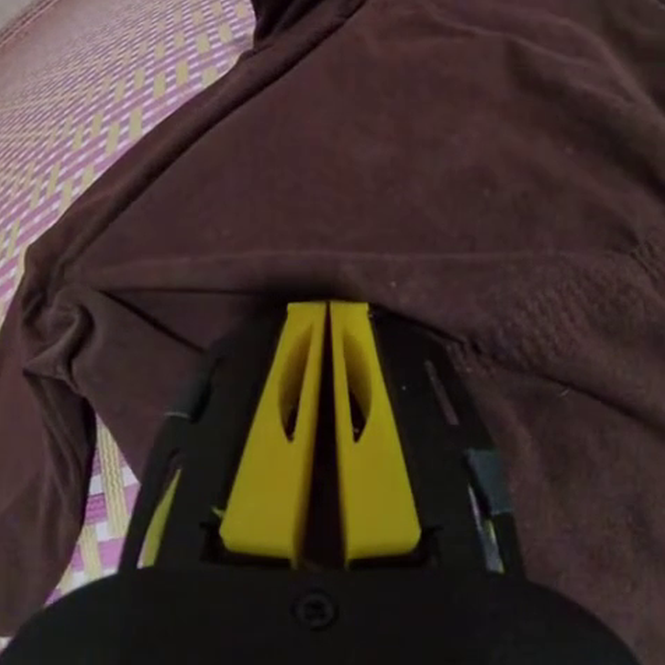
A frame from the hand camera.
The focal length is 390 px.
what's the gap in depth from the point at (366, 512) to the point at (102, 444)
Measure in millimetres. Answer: ~120mm.
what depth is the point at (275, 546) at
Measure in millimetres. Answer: ~61mm.
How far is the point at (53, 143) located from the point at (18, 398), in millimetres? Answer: ~334mm.
